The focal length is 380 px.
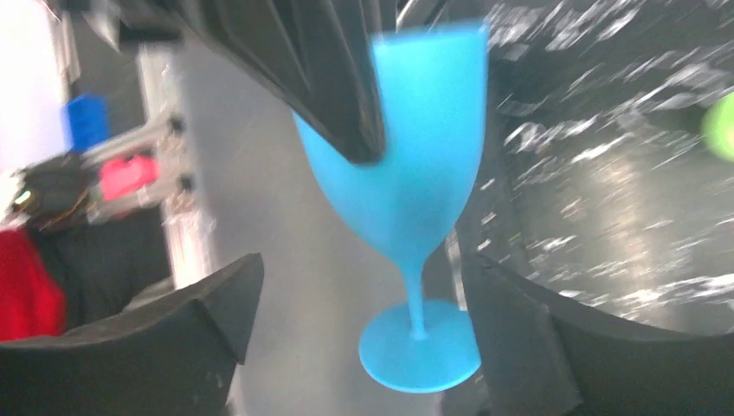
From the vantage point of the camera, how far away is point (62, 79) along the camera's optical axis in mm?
2081

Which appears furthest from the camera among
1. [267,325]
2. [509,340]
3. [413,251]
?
[267,325]

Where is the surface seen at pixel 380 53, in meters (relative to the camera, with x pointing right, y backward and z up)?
(0.004, -0.127, 0.054)

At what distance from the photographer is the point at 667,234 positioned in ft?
1.34

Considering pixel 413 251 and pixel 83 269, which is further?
pixel 83 269

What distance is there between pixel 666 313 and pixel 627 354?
46.9 centimetres

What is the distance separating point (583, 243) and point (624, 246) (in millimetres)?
41

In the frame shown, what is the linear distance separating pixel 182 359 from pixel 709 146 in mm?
517

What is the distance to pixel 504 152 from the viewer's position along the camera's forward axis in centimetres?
47.4

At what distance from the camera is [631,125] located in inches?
16.48

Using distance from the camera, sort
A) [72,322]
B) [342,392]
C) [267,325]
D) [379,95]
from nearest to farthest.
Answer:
[379,95]
[342,392]
[267,325]
[72,322]

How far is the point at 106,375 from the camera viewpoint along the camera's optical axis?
0.07 m

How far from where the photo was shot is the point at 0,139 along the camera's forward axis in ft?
6.00

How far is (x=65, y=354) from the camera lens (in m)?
0.06

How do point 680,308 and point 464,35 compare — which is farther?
point 680,308

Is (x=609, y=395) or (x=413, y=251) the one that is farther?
(x=413, y=251)

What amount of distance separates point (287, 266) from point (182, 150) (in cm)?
31.7

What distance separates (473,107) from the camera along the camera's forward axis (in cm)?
14.5

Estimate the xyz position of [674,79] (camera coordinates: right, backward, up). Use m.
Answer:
(0.333, -0.402, 0.143)

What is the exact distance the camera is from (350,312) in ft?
1.84

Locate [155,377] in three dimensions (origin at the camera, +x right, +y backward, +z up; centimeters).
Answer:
(-4.5, -7.9, -3.5)

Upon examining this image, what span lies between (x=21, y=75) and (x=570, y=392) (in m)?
2.75

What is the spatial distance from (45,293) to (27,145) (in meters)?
1.66
